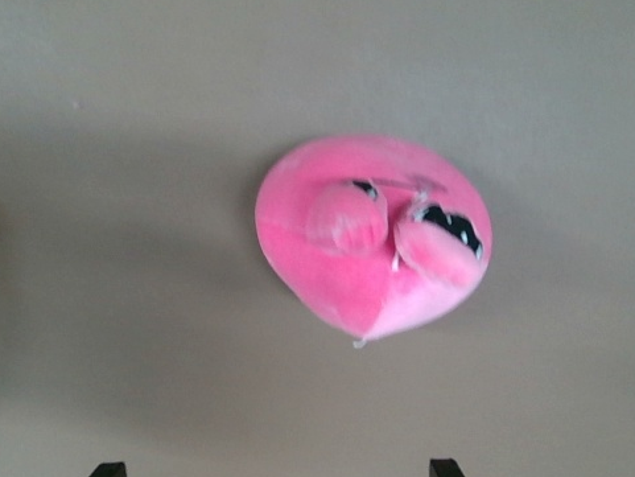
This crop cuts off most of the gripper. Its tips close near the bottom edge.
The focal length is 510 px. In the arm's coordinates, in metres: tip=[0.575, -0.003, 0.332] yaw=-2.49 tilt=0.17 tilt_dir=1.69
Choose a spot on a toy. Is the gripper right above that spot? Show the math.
Toy: pixel (376, 231)
Going straight down, the gripper lands at: (319, 290)
Error right in the picture ~ 0.038 m
Error up in the picture ~ 0.053 m
Picture right, in the arm's axes = (cos(yaw), sin(yaw)) = (cos(-2.49), sin(-2.49)) = (-0.795, -0.606)
Picture up, in the arm's axes = (-sin(yaw), cos(yaw)) = (0.606, -0.795)
Move = error right * picture right + error up * picture up = 0.038 * (-0.795, -0.606) + 0.053 * (0.606, -0.795) = (0.002, -0.065) m
New position = tip + move = (0.575, -0.003) + (0.002, -0.065) = (0.577, -0.068) m
Length of the move = sqrt(0.002**2 + (-0.065)**2) = 0.065 m
Lined up (within 0.02 m)? 0.065 >= 0.02, so no
